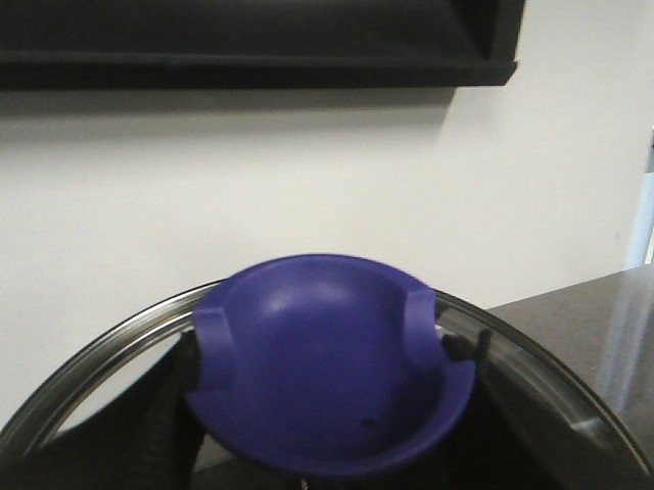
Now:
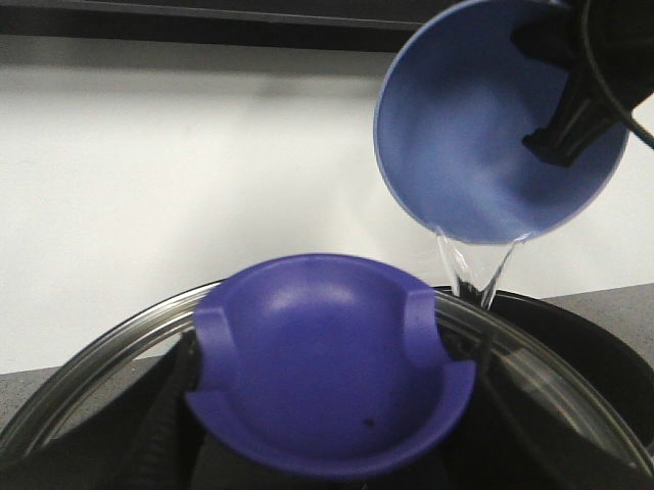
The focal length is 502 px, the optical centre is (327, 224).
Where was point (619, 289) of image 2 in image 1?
[540, 297]
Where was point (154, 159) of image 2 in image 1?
[45, 214]
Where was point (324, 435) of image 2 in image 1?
moved
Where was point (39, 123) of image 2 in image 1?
out of view
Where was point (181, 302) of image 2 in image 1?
moved
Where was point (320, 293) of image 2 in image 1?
moved
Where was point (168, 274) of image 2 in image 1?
[71, 340]
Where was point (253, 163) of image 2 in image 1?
[166, 208]
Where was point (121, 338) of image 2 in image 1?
moved
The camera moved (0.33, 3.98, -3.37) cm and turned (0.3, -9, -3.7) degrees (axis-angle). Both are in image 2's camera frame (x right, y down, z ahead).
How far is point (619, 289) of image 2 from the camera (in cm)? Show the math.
Same point in image 1: (540, 297)
Lens distortion: small
With the camera's turn undone = (540, 297) rotated by (-0.3, 9, 3.7) degrees = (635, 323)
Disparity in y = 323 - 289 = 34 px
Pixels from centre = 323 - 224 = 99 px
Depth = (focal length * move down - pixels from centre * move ahead) / disparity = (502 * 3.98 - 99 * (-3.37)) / 34 = (1997.96 - (-333.63)) / 34 = 2331.59 / 34 = 68.6 cm
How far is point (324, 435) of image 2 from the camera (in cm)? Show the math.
Same point in image 1: it moved, so can't triangulate
Depth by eye ~ 9.7 cm
